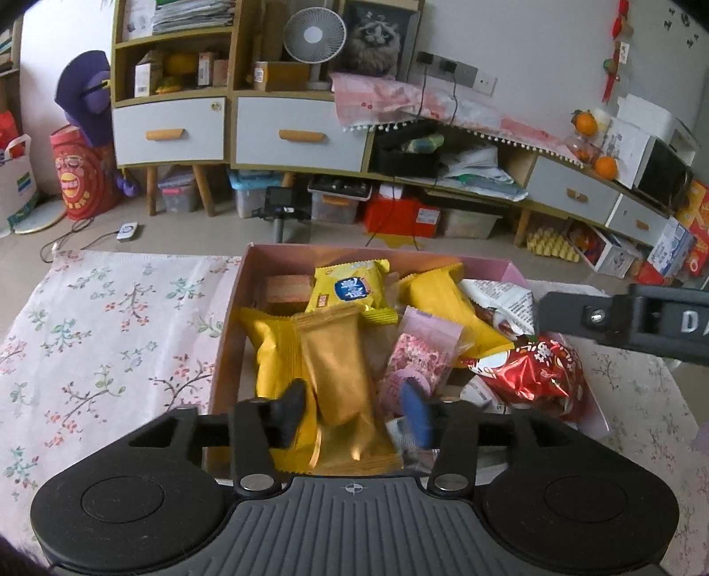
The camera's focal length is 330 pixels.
Please tell me the depth of the spot at pixel (328,49) as seen from the camera.
Answer: Estimated at 28.5 inches.
Please tell me the depth of the spot at pixel (539,258) as seen from the camera.
Answer: Estimated at 44.3 inches.
Please tell me the depth of the spot at pixel (503,501) as seen from the camera.
Answer: Estimated at 2.0 inches.
Please tell me the depth of the spot at pixel (398,419) as seen from the camera.
Answer: Estimated at 6.3 inches.
Please tell me the depth of the spot at pixel (506,42) as seen from the camera.
Answer: Estimated at 32.1 inches.
Please tell me the depth of the spot at pixel (567,374) as seen from the camera.
Answer: Estimated at 6.8 inches.
